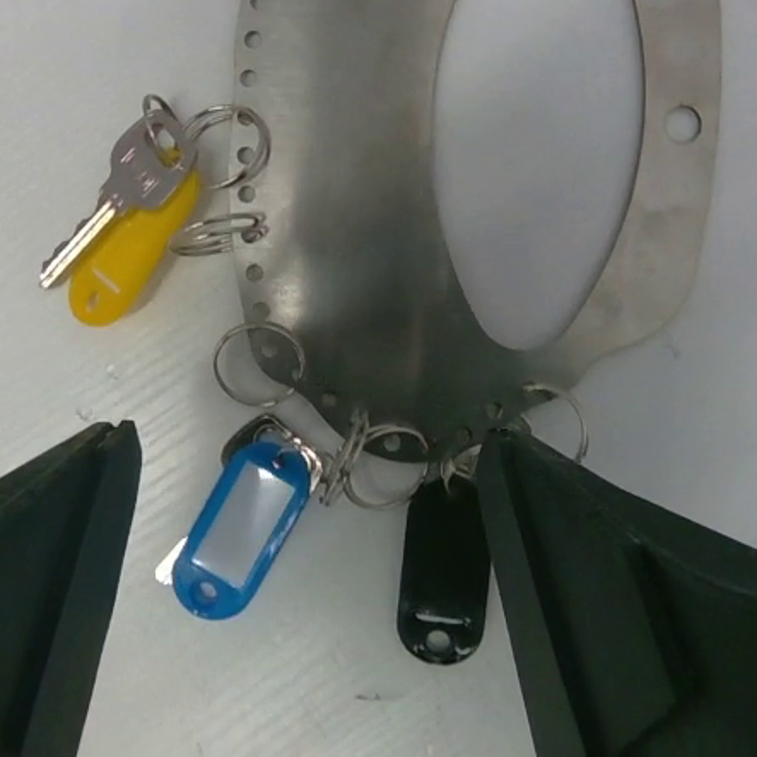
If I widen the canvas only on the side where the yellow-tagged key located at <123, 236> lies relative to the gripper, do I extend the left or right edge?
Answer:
left
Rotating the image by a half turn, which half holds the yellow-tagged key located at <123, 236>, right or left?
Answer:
right
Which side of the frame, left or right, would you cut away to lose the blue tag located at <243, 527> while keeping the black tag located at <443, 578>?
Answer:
left
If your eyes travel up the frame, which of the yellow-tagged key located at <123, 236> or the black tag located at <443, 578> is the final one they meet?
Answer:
the yellow-tagged key
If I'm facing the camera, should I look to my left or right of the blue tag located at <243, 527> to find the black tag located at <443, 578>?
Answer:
left
